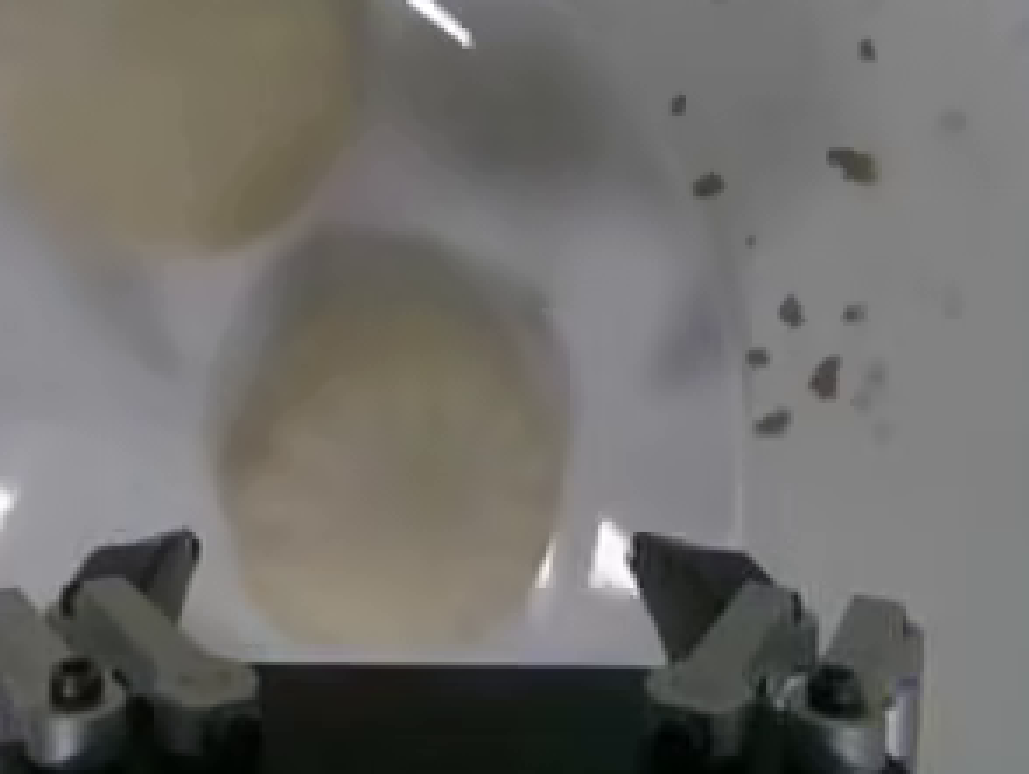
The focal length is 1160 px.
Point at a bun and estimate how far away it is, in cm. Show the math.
Location: (393, 439)
Edge pixels: (222, 460), (561, 460)
Apparent size = 561 - 222 = 339 px
Physical size ≈ 8.4 cm
Depth = focal length · physical size / apparent size = 1160 · 8.4 / 339 = 28.7 cm
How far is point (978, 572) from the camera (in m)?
0.327
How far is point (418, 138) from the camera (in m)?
0.276
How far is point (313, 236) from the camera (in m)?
0.277
